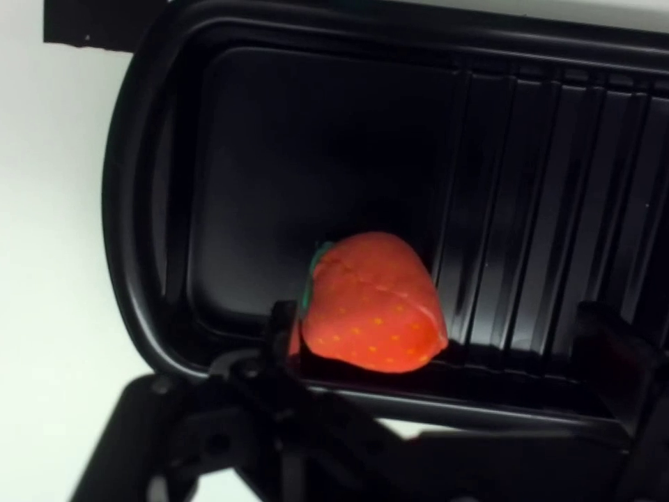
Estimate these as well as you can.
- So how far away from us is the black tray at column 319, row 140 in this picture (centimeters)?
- Roughly 20.9 centimetres.
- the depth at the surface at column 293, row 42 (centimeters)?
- Looks like 19.2 centimetres.
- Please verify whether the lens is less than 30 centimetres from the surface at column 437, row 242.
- Yes
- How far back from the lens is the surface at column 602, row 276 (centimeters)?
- 21.8 centimetres or so.
